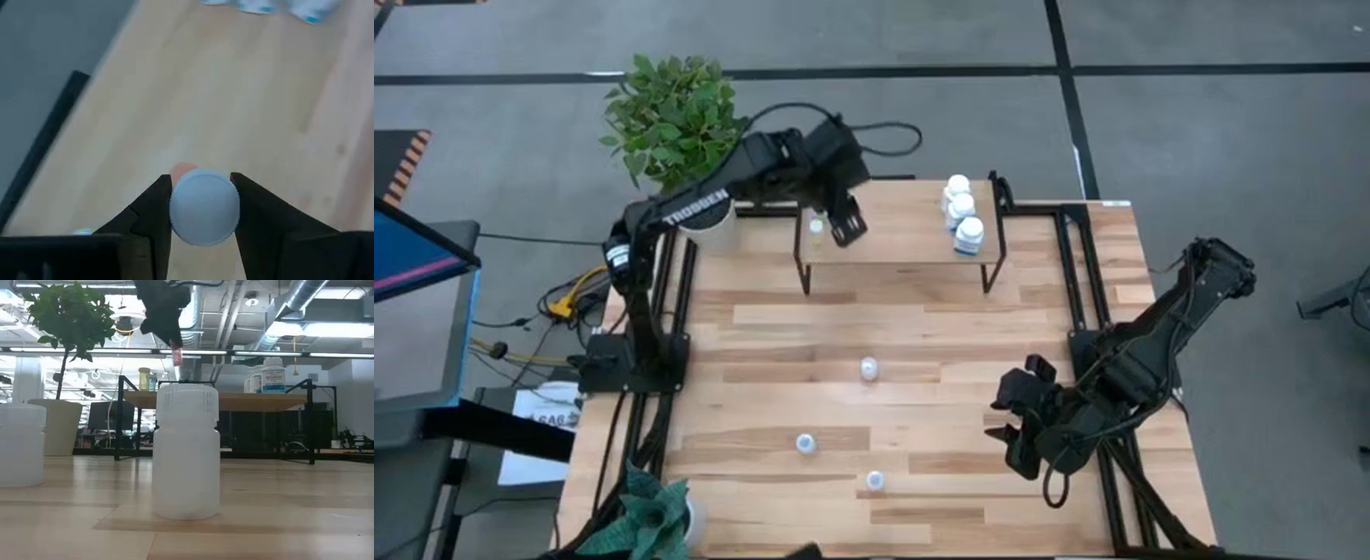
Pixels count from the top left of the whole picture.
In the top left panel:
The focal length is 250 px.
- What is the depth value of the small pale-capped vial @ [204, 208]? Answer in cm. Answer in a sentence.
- The small pale-capped vial @ [204, 208] sits about 9.2 centimetres away.
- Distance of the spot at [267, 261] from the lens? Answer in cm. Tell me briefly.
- 7.2 centimetres from the camera.
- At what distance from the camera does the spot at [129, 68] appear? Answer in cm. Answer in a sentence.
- The spot at [129, 68] sits about 24.6 centimetres away.
